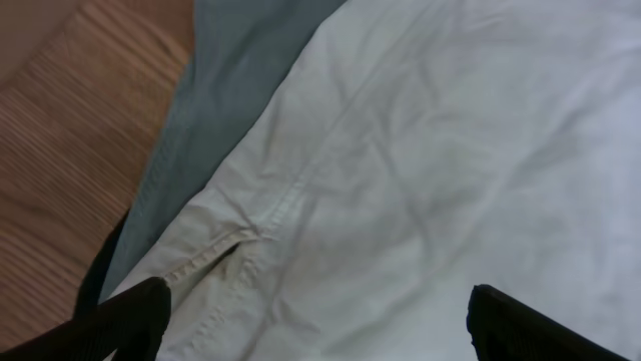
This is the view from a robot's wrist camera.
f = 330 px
The separation between the fingertips and the cloth at pixel <428, 175> measures 15 centimetres.
